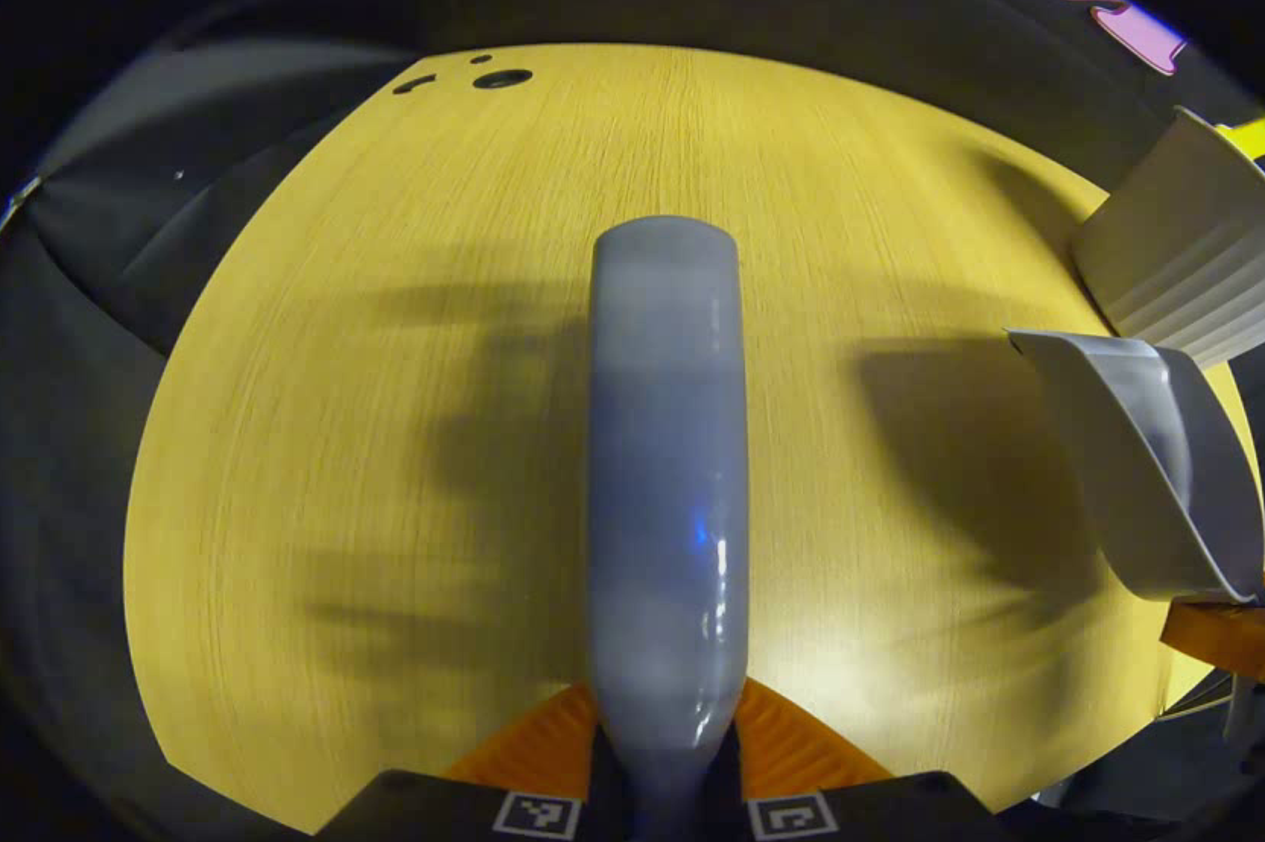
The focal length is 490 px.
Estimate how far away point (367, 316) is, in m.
0.175
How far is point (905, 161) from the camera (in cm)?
24.1
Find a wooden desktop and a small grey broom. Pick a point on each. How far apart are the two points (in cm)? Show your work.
Wooden desktop: pixel (367, 402), depth ≈ 16.4 cm
Small grey broom: pixel (668, 474), depth ≈ 10.7 cm
Gap in the image plane ≈ 12.2 cm
Depth gap = 16.4 - 10.7 = 5.7 cm
Total distance = √(gap in the image plane² + depth gap²) = √(12.2² + 5.7²) = 13.5 cm
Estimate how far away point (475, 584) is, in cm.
14.9
